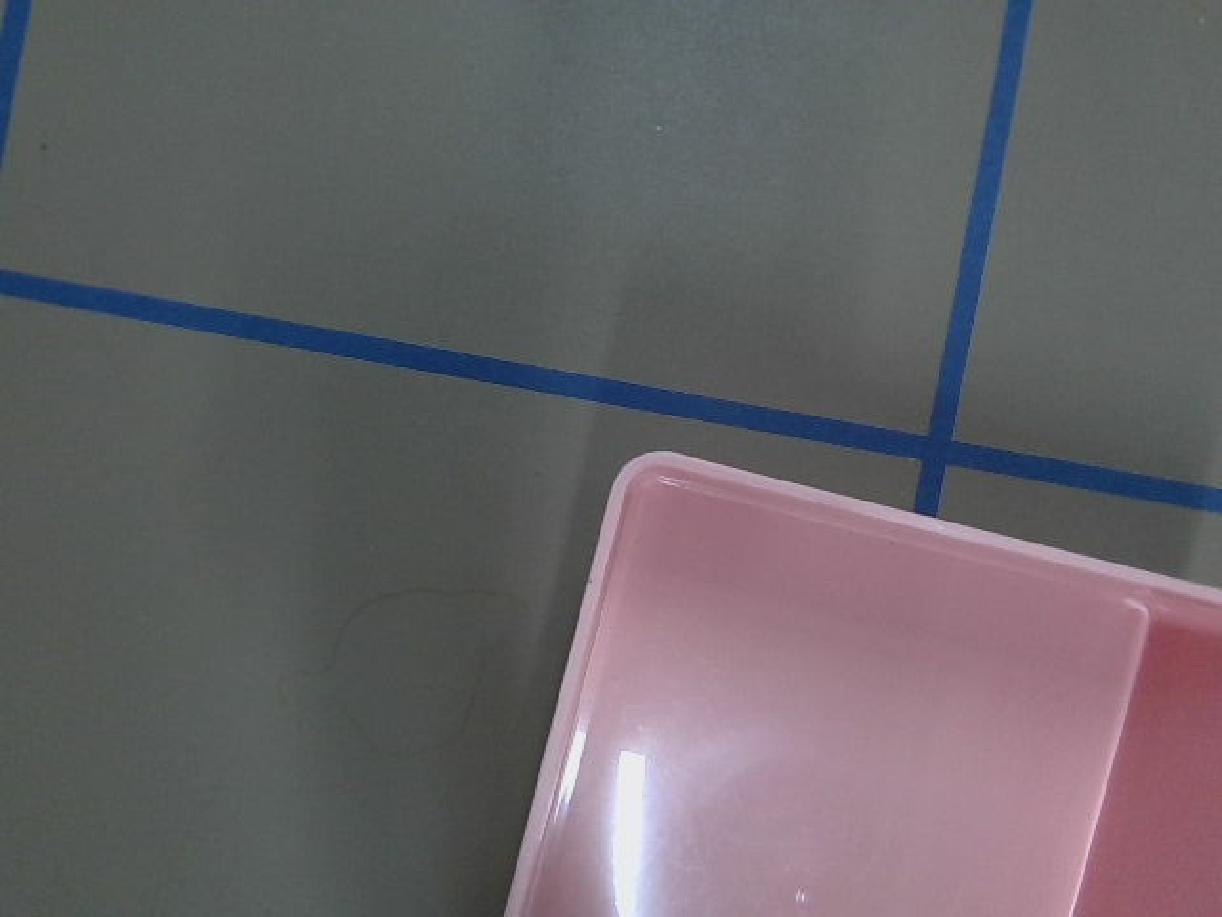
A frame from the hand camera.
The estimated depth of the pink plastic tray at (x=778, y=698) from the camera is 366 millimetres.
